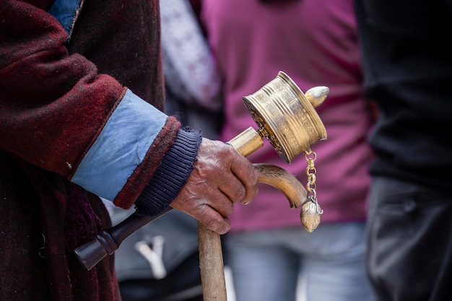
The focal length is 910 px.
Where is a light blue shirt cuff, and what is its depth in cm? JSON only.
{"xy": [119, 146], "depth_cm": 94.3}
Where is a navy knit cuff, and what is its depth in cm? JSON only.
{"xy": [170, 174], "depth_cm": 95.4}
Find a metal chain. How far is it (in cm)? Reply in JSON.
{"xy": [312, 177], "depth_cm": 104.2}
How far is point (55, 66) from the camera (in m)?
0.925
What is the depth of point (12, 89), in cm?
91.9
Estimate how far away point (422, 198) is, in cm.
135.2
